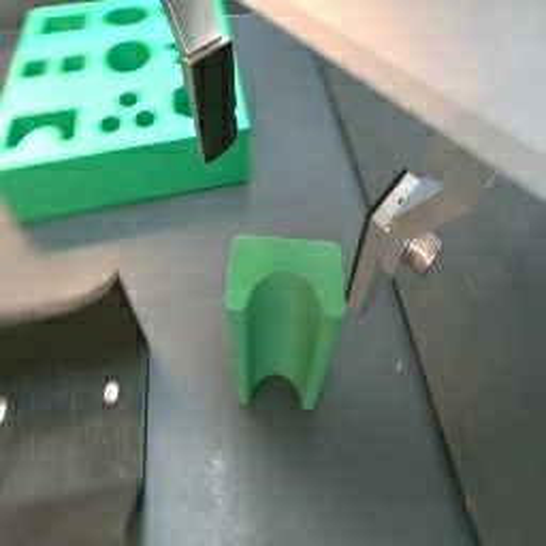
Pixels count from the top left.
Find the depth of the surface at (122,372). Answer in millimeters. I'd estimate 245 millimeters.
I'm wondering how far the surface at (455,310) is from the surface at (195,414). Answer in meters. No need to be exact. They're about 0.20 meters apart.
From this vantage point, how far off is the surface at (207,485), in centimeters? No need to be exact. The depth is 22 centimeters.
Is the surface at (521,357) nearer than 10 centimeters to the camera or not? nope
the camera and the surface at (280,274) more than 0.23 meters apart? nope
